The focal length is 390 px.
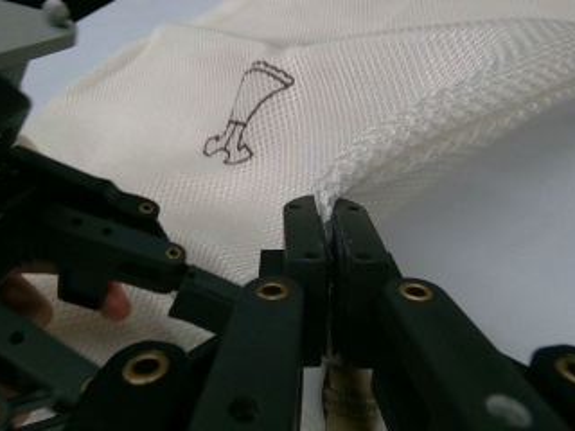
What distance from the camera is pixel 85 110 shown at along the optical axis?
33.0cm

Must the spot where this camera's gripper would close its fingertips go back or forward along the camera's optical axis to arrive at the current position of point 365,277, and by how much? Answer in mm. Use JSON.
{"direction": "back", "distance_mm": 35}

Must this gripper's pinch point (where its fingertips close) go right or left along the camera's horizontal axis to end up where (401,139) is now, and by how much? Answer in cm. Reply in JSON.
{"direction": "right", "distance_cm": 3.1}

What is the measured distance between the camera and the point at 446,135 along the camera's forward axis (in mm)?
146

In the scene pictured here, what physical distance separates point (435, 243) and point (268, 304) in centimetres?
13.6

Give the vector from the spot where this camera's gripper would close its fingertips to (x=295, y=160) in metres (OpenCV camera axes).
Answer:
(-0.004, -0.037, 0.106)

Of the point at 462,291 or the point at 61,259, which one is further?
the point at 462,291

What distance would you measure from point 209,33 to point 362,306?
33.9cm

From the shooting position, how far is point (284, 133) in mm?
226

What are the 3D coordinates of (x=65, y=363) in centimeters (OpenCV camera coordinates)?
(-5.6, 3.8, 9.9)

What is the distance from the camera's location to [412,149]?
5.57 inches

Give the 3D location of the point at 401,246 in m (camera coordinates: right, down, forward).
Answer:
(0.054, 0.015, 0.185)

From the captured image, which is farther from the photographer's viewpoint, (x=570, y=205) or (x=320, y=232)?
(x=570, y=205)

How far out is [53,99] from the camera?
1.150 feet

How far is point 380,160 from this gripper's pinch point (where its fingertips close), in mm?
41

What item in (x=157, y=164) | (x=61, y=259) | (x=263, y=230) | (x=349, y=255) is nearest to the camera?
(x=349, y=255)

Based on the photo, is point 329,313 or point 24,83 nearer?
point 329,313

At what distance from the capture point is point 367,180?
140 millimetres

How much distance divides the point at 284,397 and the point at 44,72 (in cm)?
50.6

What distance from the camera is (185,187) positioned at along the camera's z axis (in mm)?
231

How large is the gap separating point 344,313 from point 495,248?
12.4cm

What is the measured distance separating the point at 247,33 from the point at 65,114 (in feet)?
0.591

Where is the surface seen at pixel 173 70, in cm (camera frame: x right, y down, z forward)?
(-9.7, -12.3, 33.1)

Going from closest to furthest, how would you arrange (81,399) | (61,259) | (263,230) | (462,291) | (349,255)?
(81,399)
(349,255)
(61,259)
(462,291)
(263,230)

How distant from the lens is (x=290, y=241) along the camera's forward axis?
0.087 metres

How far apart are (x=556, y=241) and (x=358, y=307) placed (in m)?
0.138

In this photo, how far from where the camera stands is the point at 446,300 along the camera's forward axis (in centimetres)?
6.9
